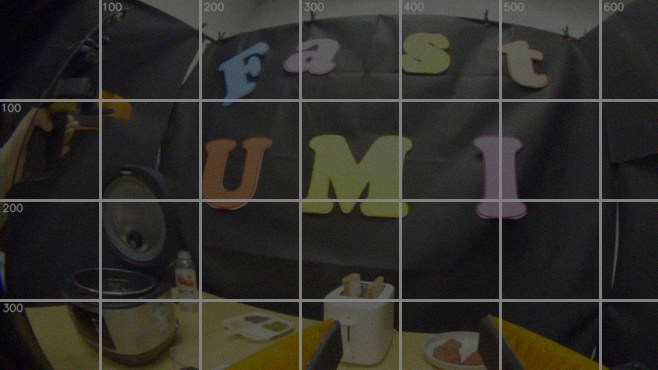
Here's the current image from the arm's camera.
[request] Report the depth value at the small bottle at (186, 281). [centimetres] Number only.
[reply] 72.0
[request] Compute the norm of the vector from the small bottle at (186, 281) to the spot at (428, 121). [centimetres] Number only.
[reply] 97.5
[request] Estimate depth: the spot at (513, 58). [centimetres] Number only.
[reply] 87.3
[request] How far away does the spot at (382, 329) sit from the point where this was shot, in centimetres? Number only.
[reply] 52.8
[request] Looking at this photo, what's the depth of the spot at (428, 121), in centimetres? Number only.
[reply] 93.1
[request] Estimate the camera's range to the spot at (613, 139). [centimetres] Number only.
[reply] 60.1
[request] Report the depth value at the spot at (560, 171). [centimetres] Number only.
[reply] 71.4
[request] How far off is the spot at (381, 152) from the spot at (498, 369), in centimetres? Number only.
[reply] 89.2
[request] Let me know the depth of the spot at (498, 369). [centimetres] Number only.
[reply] 8.6
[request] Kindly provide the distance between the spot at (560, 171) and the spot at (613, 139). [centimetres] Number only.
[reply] 27.6
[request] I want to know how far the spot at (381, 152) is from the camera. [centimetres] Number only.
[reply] 94.4
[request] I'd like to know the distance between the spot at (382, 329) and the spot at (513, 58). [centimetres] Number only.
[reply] 118.7
